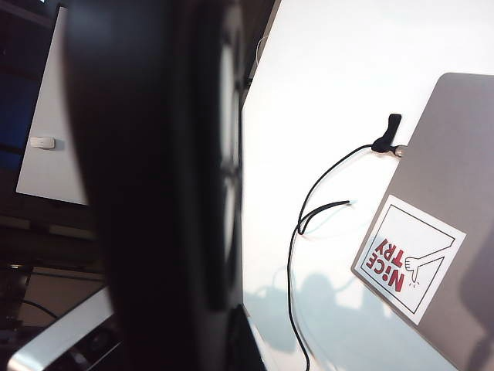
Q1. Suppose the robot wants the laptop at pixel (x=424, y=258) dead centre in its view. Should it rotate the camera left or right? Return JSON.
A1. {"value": "right"}

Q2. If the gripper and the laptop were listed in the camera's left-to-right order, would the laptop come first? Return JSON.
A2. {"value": "no"}

